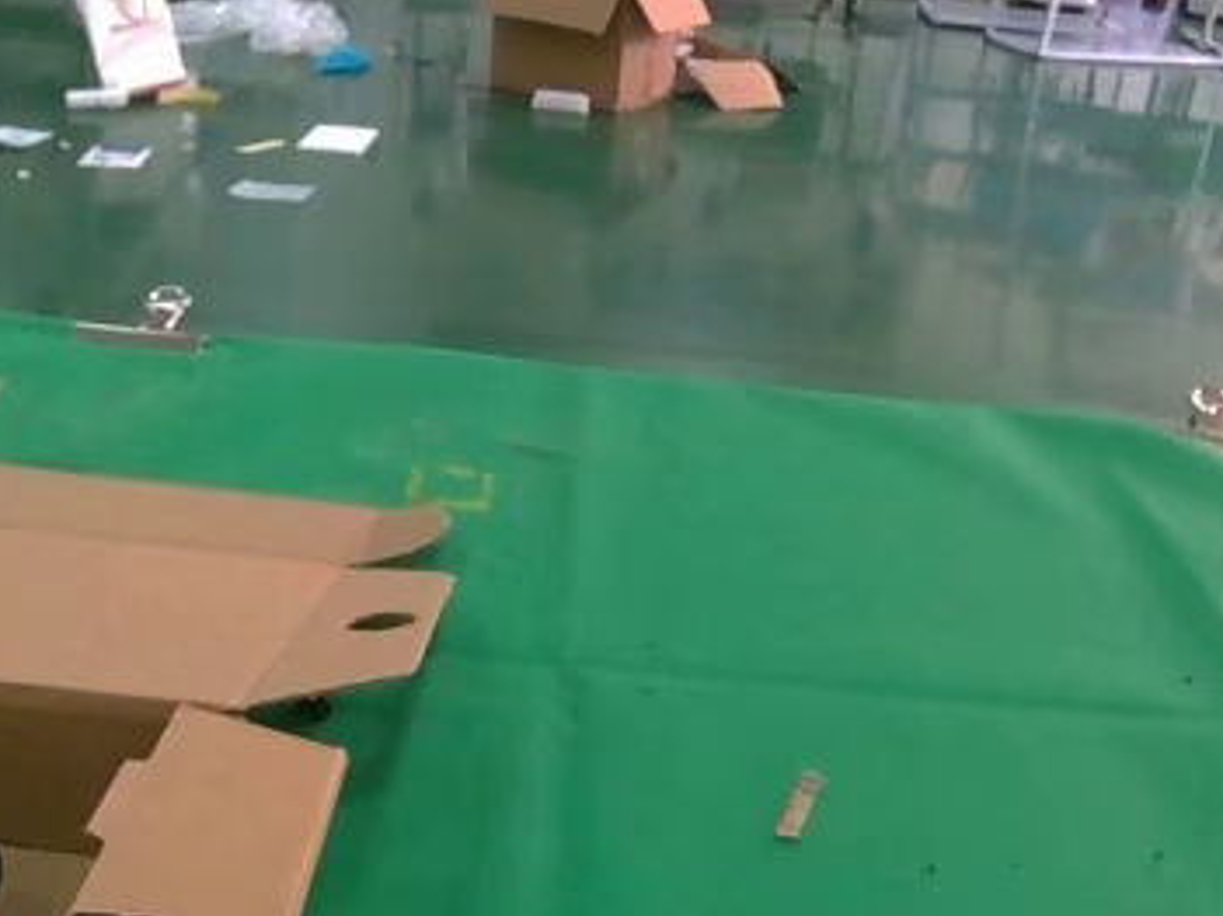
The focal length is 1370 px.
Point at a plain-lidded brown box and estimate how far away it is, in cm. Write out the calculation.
Pixel: (580, 33)
Opposite edges: (493, 31), (677, 48)
Size in the image = √((677 - 493)² + (48 - 31)²) = 185 px
Physical size ≈ 55.8 cm
Depth = focal length × physical size / size in the image = 1370 × 55.8 / 185 = 413.2 cm
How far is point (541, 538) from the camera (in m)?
0.59
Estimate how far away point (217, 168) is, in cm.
337.4
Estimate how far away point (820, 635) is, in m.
0.54
